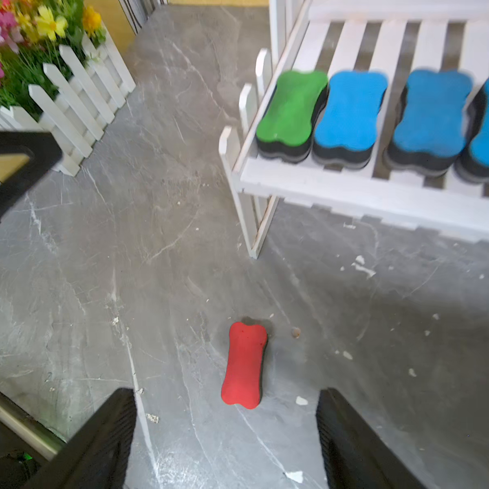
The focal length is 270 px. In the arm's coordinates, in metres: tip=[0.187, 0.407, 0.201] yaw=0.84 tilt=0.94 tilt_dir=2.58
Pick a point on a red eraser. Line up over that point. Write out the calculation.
Red eraser: at (241, 391)
Where the gripper would land: (265, 396)
Gap right in the picture ≈ -0.021 m
Gap up in the picture ≈ 0.004 m
Picture right, in the arm's axes = (cos(yaw), sin(yaw)) = (cos(0.84), sin(0.84)) = (0.667, 0.745)
Picture up, in the arm's axes = (-sin(yaw), cos(yaw)) = (-0.745, 0.667)
Move = gap right · picture right + gap up · picture up = -0.021 · (0.667, 0.745) + 0.004 · (-0.745, 0.667) = (-0.017, -0.013) m
New position = tip + move = (0.187, 0.407) + (-0.017, -0.013) = (0.170, 0.394) m
Distance to move = √((-0.017)² + (-0.013)²) = 0.021 m
Lined up before moving (within 0.02 m)? 0.021 ≥ 0.02, so no
